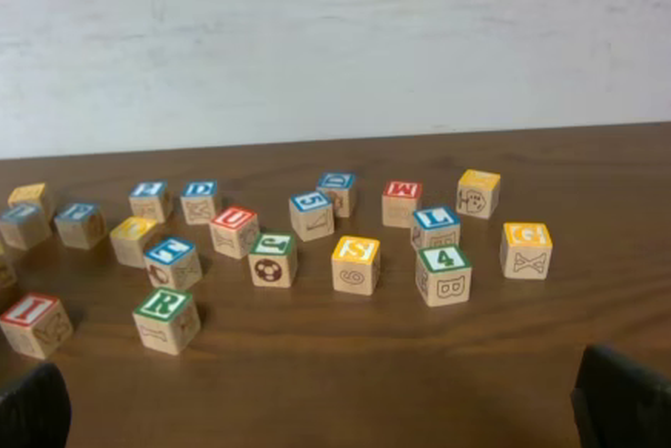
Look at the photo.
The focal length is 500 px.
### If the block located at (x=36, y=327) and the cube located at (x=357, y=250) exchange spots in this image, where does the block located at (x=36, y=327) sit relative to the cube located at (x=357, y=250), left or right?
Right

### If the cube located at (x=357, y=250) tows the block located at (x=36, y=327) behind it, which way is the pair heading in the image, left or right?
Right

